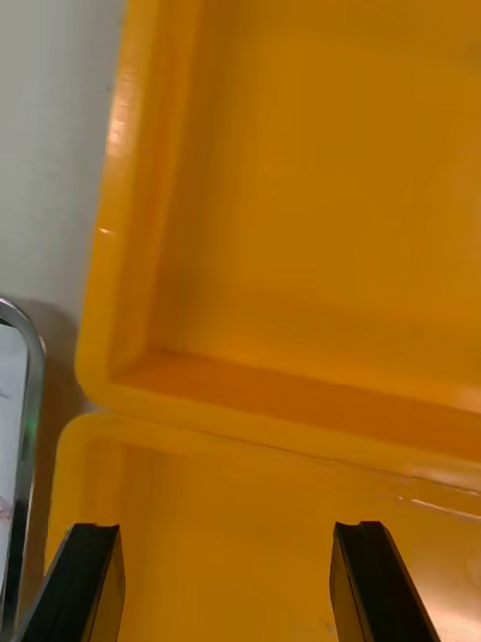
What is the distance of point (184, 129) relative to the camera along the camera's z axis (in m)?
0.28

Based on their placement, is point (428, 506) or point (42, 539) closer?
point (428, 506)

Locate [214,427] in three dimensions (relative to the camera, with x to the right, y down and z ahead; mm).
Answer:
(-13, 54, 241)

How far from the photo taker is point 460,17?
0.839ft

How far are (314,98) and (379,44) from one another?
0.05m

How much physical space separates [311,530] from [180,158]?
25.3 cm

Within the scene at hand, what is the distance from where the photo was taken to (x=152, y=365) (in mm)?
275

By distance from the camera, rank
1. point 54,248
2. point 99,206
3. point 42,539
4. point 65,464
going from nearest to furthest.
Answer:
point 99,206 < point 65,464 < point 54,248 < point 42,539

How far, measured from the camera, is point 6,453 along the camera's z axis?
326 mm

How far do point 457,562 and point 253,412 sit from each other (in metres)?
0.19

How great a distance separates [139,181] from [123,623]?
12.22 inches

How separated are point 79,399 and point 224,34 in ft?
0.80

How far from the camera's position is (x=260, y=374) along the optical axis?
295mm

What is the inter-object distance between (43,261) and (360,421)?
0.22 m

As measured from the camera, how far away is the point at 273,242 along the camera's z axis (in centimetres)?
28.6

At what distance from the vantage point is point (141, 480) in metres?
0.32

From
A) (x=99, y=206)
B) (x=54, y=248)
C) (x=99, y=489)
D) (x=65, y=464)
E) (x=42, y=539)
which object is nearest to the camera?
(x=99, y=206)

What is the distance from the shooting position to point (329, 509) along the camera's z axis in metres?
0.31

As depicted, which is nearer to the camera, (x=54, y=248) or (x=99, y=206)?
(x=99, y=206)

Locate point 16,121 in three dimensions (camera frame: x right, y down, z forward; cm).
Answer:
(-14.1, -12.5, 28.8)

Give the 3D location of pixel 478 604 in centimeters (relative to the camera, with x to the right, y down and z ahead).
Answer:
(15.6, 18.6, 31.6)

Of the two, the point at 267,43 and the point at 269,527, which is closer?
the point at 267,43

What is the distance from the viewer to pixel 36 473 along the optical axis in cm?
32.2
